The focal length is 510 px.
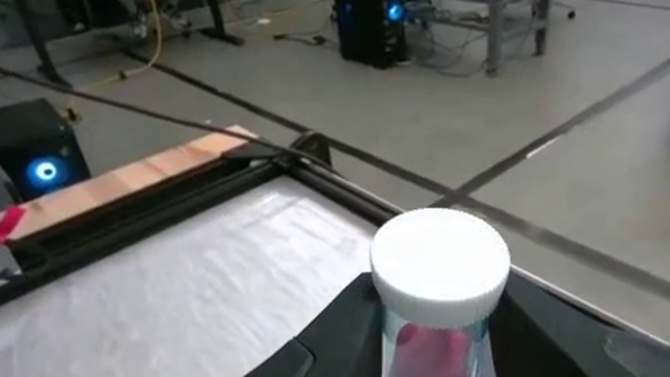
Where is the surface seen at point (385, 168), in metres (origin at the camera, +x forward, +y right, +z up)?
(2.313, 0.236, 0.091)

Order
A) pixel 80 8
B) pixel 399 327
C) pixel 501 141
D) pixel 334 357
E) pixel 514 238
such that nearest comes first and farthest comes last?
pixel 334 357 → pixel 399 327 → pixel 514 238 → pixel 501 141 → pixel 80 8

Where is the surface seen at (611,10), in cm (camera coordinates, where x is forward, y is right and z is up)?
(423.1, 240.7, 156.2)

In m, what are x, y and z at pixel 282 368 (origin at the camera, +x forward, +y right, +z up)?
(0.066, -0.007, -0.023)

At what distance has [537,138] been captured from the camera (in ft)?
7.851

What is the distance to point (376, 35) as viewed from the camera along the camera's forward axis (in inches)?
136.55

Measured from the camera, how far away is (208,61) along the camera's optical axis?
13.122 feet

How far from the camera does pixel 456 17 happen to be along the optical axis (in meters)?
3.483

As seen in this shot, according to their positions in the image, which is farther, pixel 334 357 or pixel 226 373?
pixel 226 373

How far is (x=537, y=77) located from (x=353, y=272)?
303.2 cm

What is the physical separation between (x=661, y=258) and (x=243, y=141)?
60.46 inches

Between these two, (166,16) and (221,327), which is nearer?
(221,327)

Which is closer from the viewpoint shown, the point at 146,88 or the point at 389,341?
the point at 389,341

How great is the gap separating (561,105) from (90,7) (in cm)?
355.9

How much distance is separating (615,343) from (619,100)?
3.087m

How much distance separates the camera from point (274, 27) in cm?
460.0

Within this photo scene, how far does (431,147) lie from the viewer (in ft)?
7.976

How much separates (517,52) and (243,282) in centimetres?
355.4

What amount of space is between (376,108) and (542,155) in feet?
3.303

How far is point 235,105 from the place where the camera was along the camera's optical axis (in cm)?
314.0

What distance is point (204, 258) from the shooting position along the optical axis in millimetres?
505

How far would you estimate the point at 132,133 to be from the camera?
2.877 metres

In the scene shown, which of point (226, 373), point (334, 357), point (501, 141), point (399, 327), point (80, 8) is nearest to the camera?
point (334, 357)
